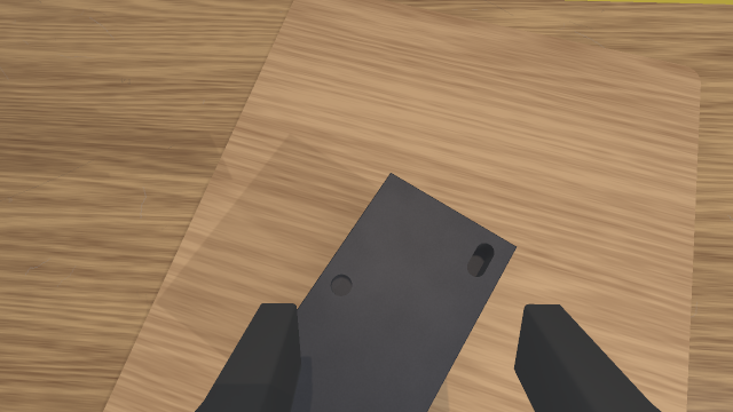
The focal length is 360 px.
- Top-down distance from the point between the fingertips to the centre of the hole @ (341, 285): 1.3 inches
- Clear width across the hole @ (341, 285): 0.4 inches
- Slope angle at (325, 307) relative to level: 0°
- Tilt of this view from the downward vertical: 18°
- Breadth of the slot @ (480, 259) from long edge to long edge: 0.3 inches
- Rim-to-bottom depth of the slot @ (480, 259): 0.6 inches
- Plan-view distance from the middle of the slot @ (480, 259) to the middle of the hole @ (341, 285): 2.6 inches
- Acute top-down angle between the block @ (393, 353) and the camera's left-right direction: 57°
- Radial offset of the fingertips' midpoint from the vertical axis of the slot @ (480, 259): 2.0 inches
